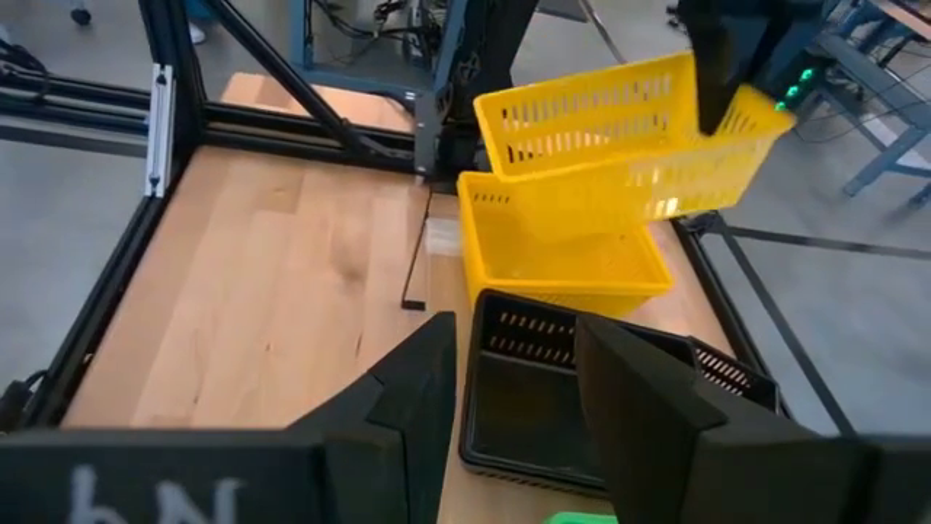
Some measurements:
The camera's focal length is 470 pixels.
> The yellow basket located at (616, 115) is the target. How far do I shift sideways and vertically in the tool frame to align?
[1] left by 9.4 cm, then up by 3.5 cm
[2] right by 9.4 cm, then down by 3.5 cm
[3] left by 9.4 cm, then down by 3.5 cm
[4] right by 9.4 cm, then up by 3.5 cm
[4]
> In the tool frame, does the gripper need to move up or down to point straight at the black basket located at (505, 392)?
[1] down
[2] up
[1]
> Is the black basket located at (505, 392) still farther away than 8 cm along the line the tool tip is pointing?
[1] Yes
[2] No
[1]
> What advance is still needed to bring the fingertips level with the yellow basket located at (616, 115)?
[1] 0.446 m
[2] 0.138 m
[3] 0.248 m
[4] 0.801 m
[3]
